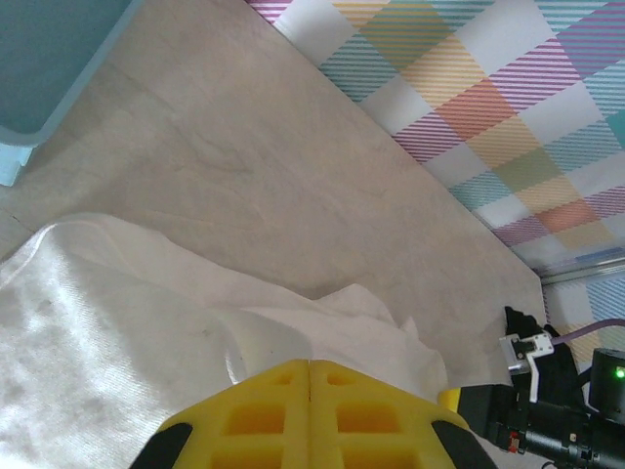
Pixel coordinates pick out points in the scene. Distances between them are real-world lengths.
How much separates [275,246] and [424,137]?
376 millimetres

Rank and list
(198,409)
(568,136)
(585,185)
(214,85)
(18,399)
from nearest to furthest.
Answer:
(198,409)
(18,399)
(214,85)
(568,136)
(585,185)

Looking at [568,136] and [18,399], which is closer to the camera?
[18,399]

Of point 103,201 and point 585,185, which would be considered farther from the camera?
point 585,185

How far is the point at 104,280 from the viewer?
0.850ft

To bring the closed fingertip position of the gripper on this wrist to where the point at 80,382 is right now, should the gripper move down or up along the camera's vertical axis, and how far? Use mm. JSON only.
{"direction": "down", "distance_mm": 58}

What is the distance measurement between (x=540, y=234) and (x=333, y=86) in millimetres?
568

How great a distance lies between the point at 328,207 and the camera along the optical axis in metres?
0.475

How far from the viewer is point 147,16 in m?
0.381

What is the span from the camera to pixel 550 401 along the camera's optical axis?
0.647 meters

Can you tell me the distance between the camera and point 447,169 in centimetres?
69.6

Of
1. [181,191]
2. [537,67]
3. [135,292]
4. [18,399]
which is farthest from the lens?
[537,67]

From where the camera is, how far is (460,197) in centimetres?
75.3

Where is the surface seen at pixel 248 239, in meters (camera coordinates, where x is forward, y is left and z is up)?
(0.380, 0.058, -0.004)

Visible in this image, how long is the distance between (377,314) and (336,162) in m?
0.208

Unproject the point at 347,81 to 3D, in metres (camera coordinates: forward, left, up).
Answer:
(0.575, -0.061, 0.232)

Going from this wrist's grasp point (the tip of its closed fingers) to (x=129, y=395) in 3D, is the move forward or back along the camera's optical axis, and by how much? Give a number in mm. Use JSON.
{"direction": "forward", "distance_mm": 149}

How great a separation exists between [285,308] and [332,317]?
0.175 ft

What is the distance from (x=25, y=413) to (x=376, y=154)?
509 mm

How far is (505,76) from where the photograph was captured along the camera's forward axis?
53.1 cm

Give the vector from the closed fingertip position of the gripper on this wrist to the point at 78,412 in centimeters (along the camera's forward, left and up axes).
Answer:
(14.3, 14.2, -7.5)

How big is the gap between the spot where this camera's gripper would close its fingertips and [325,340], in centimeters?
26.8

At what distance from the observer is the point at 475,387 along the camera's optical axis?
439mm

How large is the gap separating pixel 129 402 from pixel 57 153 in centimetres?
18.9

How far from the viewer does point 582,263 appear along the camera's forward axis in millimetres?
879

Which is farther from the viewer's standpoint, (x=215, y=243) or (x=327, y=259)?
(x=327, y=259)

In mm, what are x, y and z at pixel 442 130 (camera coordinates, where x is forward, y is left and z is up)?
(624, -222, 172)
